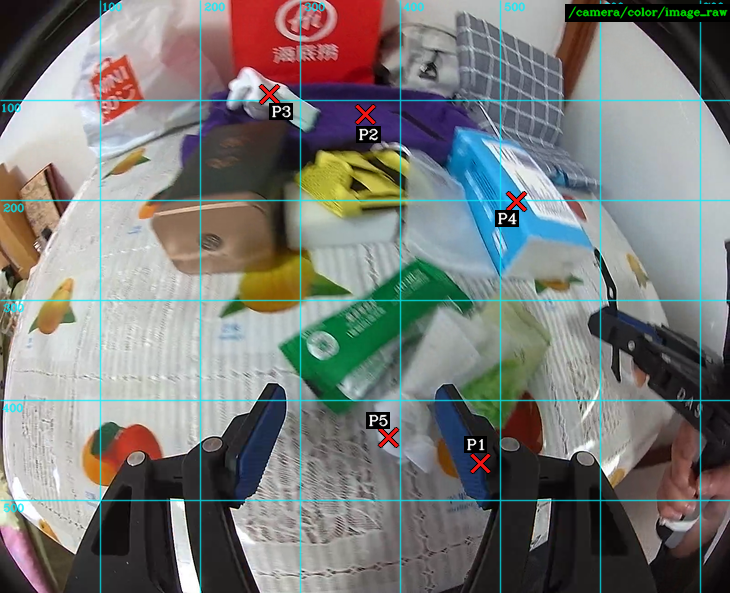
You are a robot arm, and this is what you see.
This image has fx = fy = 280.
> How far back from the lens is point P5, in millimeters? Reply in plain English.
Its depth is about 136 millimetres.
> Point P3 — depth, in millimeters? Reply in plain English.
The camera is 237 millimetres from point P3.
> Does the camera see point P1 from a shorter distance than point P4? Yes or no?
yes
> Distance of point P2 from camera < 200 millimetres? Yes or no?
no
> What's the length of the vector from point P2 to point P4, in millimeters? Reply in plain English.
It's about 275 millimetres.
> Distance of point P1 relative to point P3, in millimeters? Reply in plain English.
My estimate is 371 millimetres.
